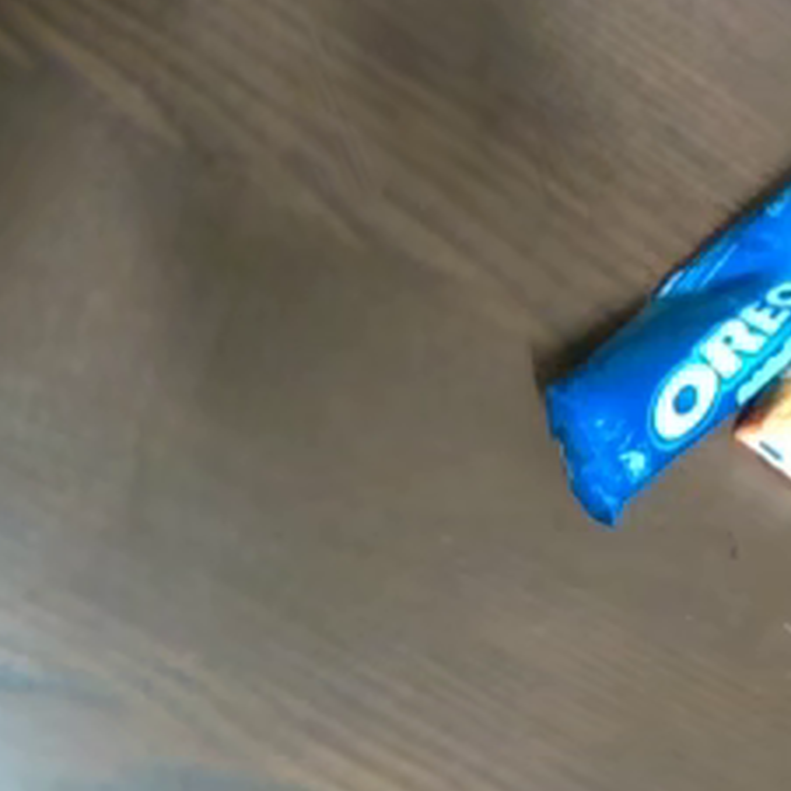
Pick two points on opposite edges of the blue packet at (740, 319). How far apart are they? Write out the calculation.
Physical size ≈ 5.4 cm
Opposite edges: (690, 263), (786, 370)
Size in pixels = √((786 - 690)² + (370 - 263)²) = 144 px
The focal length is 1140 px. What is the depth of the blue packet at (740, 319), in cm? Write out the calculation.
Depth = focal length × physical size / size in pixels = 1140 × 5.4 / 144 = 42.8 cm
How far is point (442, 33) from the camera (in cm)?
43.7
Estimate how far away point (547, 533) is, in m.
0.422
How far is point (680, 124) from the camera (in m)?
0.457
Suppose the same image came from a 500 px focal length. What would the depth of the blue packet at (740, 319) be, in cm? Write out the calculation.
Depth = focal length × physical size / size in pixels = 500 × 5.4 / 144 = 18.8 cm
